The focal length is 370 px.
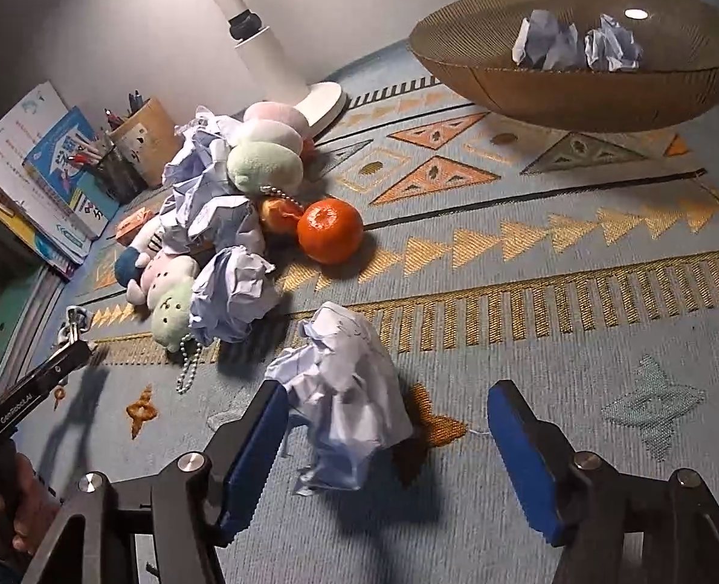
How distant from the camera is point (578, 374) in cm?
12.8

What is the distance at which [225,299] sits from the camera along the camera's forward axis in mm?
193

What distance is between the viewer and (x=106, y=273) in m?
0.416

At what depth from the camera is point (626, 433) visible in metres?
0.106

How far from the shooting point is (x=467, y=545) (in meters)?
0.110

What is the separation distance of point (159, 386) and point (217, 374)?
63mm

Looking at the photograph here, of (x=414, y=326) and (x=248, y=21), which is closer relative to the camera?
(x=414, y=326)

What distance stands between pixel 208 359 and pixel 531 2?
430 mm

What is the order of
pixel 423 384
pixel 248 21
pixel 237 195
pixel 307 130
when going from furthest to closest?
1. pixel 248 21
2. pixel 307 130
3. pixel 237 195
4. pixel 423 384

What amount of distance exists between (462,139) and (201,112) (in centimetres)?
40.5

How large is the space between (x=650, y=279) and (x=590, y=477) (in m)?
0.119

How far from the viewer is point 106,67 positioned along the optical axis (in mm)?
418

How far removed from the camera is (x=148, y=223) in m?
0.299

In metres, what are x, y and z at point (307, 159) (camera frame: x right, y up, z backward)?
(-0.047, 0.117, -0.313)

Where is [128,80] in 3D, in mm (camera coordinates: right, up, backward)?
(-378, 335, -440)

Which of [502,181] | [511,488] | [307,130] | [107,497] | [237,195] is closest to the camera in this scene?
[107,497]

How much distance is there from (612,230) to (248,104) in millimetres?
497

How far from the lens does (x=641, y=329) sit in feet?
0.406

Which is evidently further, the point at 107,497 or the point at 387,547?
the point at 387,547

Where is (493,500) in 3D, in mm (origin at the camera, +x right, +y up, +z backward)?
(48, -78, -116)

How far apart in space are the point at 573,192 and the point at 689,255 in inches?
3.01

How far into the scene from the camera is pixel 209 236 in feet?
0.744
